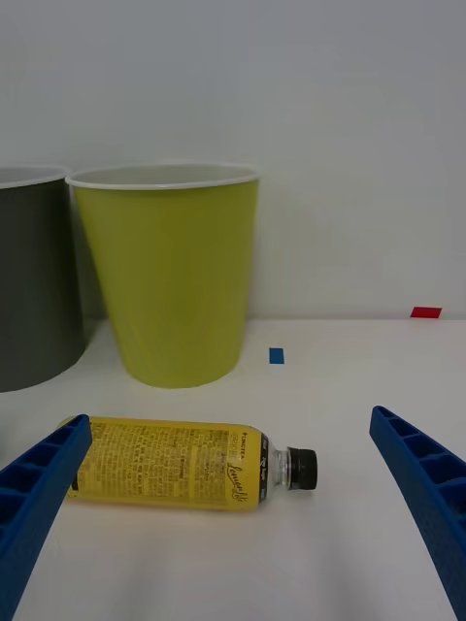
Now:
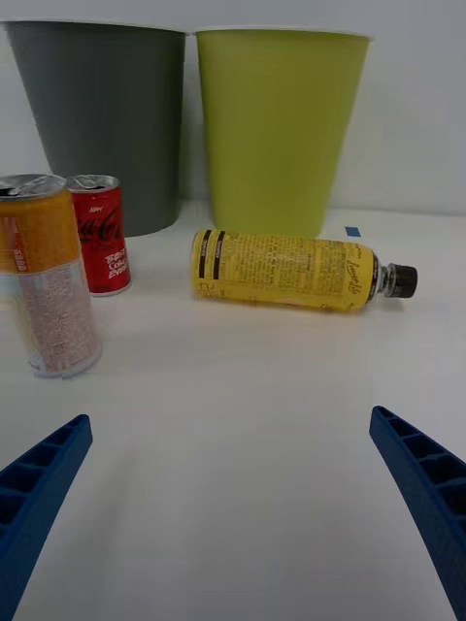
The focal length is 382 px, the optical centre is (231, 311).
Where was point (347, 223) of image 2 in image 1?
[271, 342]
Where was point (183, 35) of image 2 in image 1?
[63, 180]
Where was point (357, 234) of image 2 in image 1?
[281, 359]
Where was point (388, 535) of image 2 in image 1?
out of view
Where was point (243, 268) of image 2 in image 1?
[105, 478]
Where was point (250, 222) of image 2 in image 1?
[153, 366]
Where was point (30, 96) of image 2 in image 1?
out of view
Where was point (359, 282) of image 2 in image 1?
[243, 489]
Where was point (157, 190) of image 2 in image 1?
[47, 337]
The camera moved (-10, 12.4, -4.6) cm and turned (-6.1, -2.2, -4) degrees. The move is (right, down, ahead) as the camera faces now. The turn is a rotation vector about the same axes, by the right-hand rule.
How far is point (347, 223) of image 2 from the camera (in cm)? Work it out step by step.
Match in image 1: (271, 342)
Lens distortion: small
With the camera's turn undone = (271, 342) rotated by (6.1, 2.2, 4) degrees = (285, 305)
Disparity in y = 305 - 223 = 82 px
Pixels from centre = 305 - 311 = -6 px
Depth = (focal length × move down - pixels from centre × move ahead) / disparity = (382 × 12.4 - (-6) × (-4.6)) / 82 = (4736.8 - 27.6) / 82 = 4709.2 / 82 = 57.4 cm
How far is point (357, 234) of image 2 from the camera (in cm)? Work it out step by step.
Match in image 1: (281, 359)
Lens distortion: small
With the camera's turn undone = (281, 359) rotated by (6.1, 2.2, 4) degrees = (293, 322)
Disparity in y = 322 - 234 = 88 px
Pixels from centre = 322 - 311 = 11 px
Depth = (focal length × move down - pixels from centre × move ahead) / disparity = (382 × 12.4 - 11 × (-4.6)) / 88 = (4736.8 - (-50.6)) / 88 = 4787.4 / 88 = 54.4 cm
